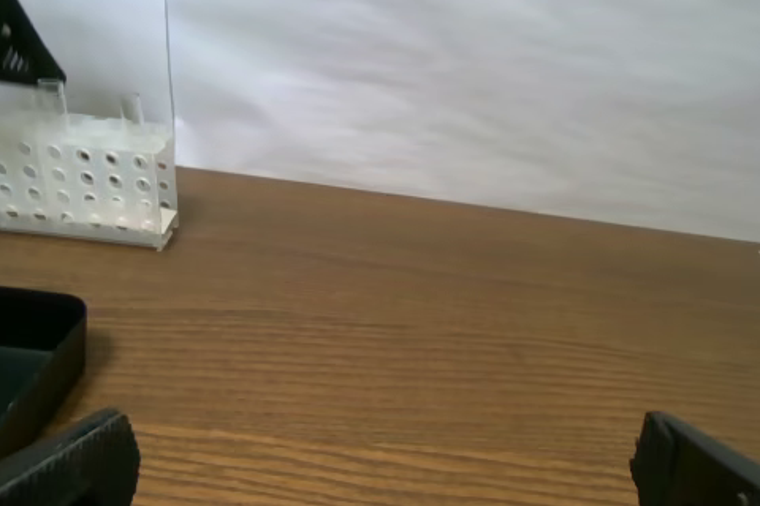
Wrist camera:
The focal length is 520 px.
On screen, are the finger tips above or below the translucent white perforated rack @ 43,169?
below
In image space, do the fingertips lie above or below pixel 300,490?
above
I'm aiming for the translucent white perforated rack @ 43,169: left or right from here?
left
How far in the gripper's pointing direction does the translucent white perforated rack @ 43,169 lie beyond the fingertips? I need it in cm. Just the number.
30.5
